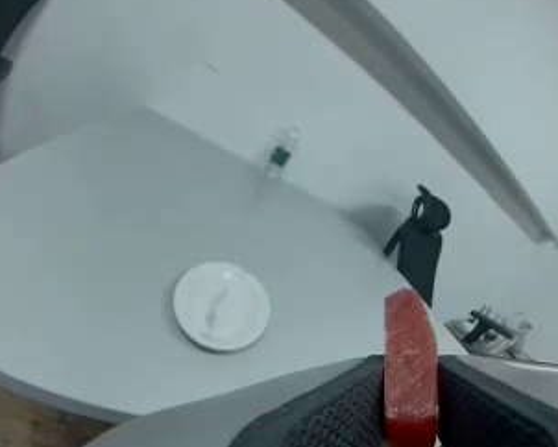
What's the camera depth reading for point <156, 156>? Reply in plain English.
Answer: Depth: 703 mm.
what is distance of point <209, 84> to the camera
Reply in plain English.
Answer: Looks like 997 mm.
What distance separates point <209, 84> from point <333, 19>? Reply in plain English.
Answer: Somewhere around 502 mm.
camera distance: point <333, 19> less than point <538, 283>?
Answer: Yes
Give an estimate of the distance between point <531, 350> and point <477, 89>. Reply in plain English.
Answer: They're about 2548 mm apart.
